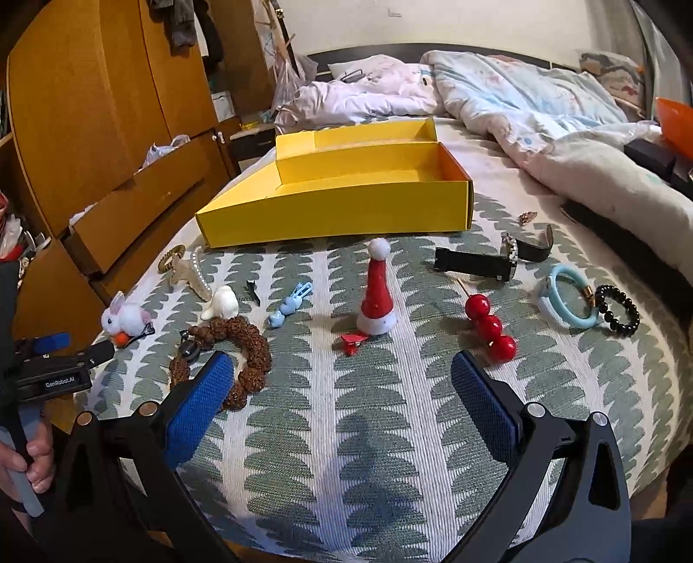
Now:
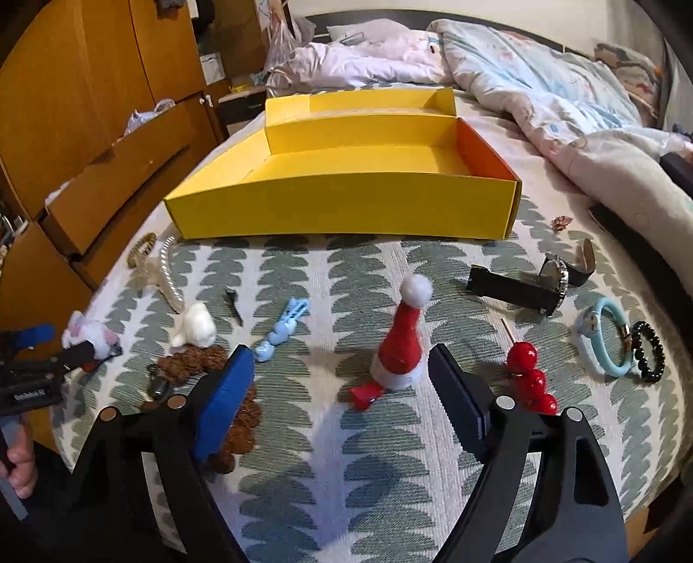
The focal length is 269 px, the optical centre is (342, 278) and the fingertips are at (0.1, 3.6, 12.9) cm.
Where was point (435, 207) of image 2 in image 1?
[407, 208]
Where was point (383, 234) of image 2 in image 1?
[369, 234]
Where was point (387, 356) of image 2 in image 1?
[365, 306]
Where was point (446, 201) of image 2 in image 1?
[414, 202]
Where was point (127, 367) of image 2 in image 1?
[158, 341]
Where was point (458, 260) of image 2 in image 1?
[427, 247]
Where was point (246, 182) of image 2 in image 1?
[264, 198]
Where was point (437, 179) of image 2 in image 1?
[408, 186]
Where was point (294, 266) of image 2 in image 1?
[301, 262]
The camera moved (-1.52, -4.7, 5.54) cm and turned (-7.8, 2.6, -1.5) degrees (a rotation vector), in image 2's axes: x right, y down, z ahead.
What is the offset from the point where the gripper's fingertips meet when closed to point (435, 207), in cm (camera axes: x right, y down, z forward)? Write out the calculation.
In image 1: (407, 208)
Lens distortion: small
Without the rotation = (407, 208) rotated by (7.8, -2.6, 1.5) degrees = (399, 170)
Disparity in y = 170 - 207 = -37 px
Pixels from centre = 170 - 278 = -108 px
Depth = (focal length * move down - pixels from centre * move ahead) / disparity = (269 * (-4.7) - (-108) * 5.54) / (-37) = (-1264.3 - (-598.32)) / (-37) = -665.98 / (-37) = 18.0 cm
Right of the camera ~ 6.7 cm
Down from the camera ~ -5.1 cm
Offset = (right, down, depth) - fingertips = (6.7, -5.1, 18.0) - (0.1, 3.6, 12.9) = (6.6, -8.7, 5.1) cm
Between the fingers? no
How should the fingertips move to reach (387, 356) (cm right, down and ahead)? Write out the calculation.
In image 1: (365, 306)
Lens distortion: small
Without the rotation = (365, 306) rotated by (7.8, -2.6, 1.5) degrees = (352, 270)
Disparity in y = 270 - 356 = -86 px
Pixels from centre = 270 - 278 = -8 px
Depth = (focal length * move down - pixels from centre * move ahead) / disparity = (269 * (-4.7) - (-8) * 5.54) / (-86) = (-1264.3 - (-44.32)) / (-86) = -1219.98 / (-86) = 14.2 cm
Right of the camera ~ 2.5 cm
Down from the camera ~ 4.3 cm
Offset = (right, down, depth) - fingertips = (2.5, 4.3, 14.2) - (0.1, 3.6, 12.9) = (2.4, 0.7, 1.3) cm
Between the fingers? maybe
